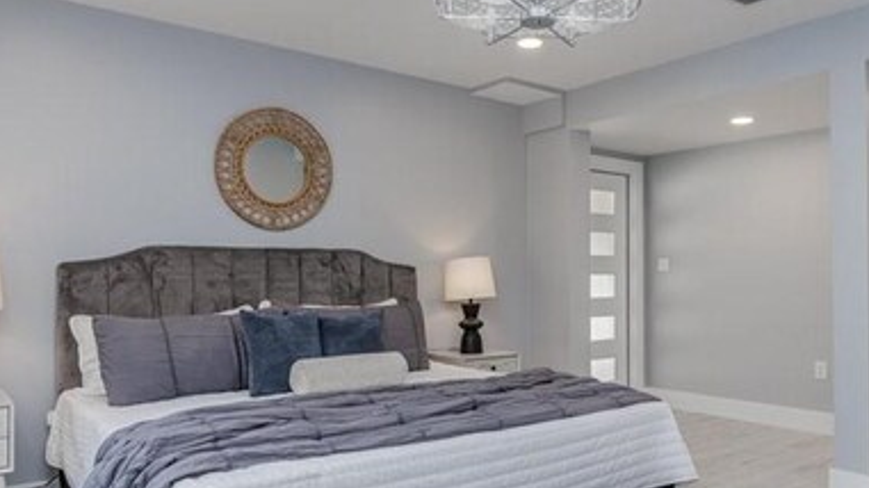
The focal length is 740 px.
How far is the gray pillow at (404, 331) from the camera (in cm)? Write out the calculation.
Edges: (401, 300), (411, 371)
True size ≈ 40.0 cm
Size in pixels = √((411 - 401)² + (371 - 300)²) = 72 px
Depth = focal length × true size / size in pixels = 740 × 40.0 / 72 = 411.1 cm
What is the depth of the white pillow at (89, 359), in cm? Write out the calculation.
Edges: (79, 314), (93, 394)
True size ≈ 36.8 cm
Size in pixels = √((93 - 79)² + (394 - 314)²) = 81 px
Depth = focal length × true size / size in pixels = 740 × 36.8 / 81 = 336.2 cm
